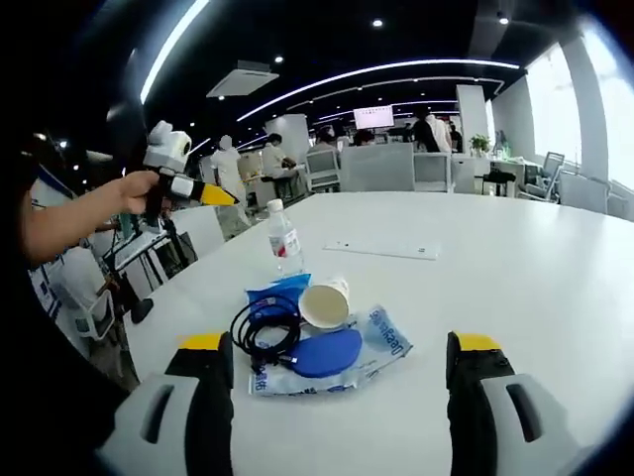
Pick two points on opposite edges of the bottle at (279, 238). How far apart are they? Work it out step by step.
Actual size ≈ 6.0 cm
Edges: (269, 241), (296, 233)
Size in the image = √((296 − 269)² + (241 − 233)²) = 28 px
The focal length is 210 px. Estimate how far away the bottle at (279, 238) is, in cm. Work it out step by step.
Depth = focal length × actual size ÷ size in the image = 210 × 6.0 ÷ 28 = 45.0 cm
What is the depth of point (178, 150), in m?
0.225
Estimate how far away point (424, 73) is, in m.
3.317
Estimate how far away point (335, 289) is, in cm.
29.9
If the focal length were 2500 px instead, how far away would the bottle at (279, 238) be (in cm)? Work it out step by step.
Depth = focal length × actual size ÷ size in the image = 2500 × 6.0 ÷ 28 = 535.7 cm
